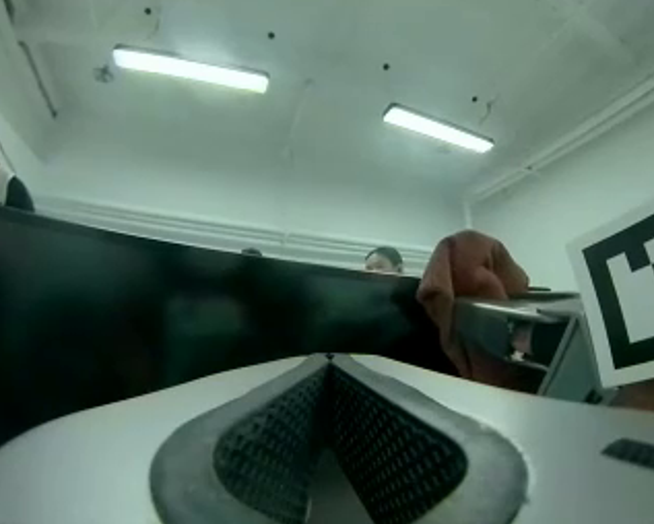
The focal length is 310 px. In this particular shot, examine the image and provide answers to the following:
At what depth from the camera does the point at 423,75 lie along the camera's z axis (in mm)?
2507

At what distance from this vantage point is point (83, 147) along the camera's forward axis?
274.2 centimetres

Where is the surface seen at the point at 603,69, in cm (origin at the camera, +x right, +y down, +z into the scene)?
(278.4, -176.6, 209.3)

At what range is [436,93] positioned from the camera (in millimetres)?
2725

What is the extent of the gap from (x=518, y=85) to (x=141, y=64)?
3.411m

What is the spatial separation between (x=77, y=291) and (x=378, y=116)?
3269 mm

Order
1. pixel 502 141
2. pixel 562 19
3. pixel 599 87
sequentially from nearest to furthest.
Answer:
pixel 562 19
pixel 599 87
pixel 502 141

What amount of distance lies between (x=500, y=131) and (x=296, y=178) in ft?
8.122

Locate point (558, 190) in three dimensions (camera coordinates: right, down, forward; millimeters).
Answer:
(2488, -672, 2843)

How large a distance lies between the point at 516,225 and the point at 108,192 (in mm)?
4530

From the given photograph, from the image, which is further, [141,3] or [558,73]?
[558,73]

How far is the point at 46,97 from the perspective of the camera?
2.439 metres

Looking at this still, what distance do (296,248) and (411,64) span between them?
2.111 meters

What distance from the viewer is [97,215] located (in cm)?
257.3

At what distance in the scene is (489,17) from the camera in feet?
6.078

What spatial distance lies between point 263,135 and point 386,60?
1.570 metres

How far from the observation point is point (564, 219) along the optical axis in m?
2.769

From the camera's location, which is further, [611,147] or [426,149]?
[426,149]

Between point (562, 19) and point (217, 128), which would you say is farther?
point (217, 128)

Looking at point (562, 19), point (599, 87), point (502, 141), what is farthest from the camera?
point (502, 141)

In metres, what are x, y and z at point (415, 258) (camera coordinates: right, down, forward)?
(1.028, -0.020, 3.572)

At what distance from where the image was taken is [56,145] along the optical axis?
265.8 cm

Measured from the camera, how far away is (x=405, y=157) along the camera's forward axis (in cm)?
357.9
